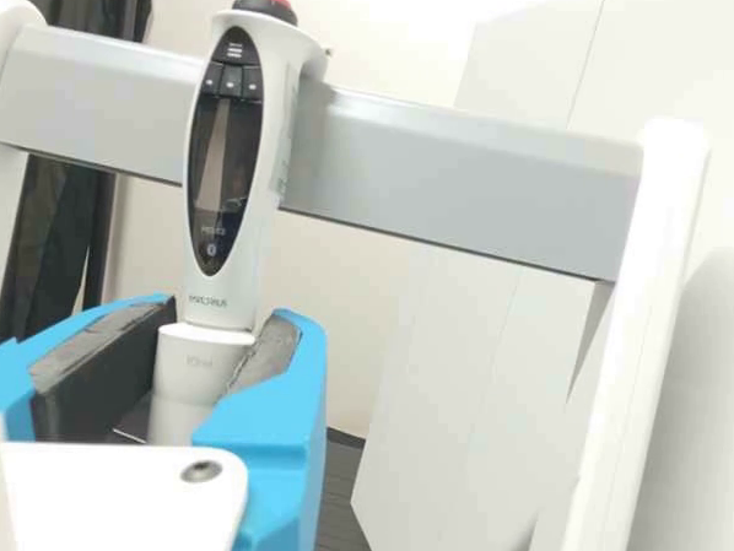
Operator: What's the camera depth reading for the spot at pixel [611, 409], in cm?
Robot: It's roughly 18.1 centimeters from the lens.
Operator: Find the grey crossbar and give the pixel. It may not be in the frame, in which case answer null.
Robot: [454, 177]
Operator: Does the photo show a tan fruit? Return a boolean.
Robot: false
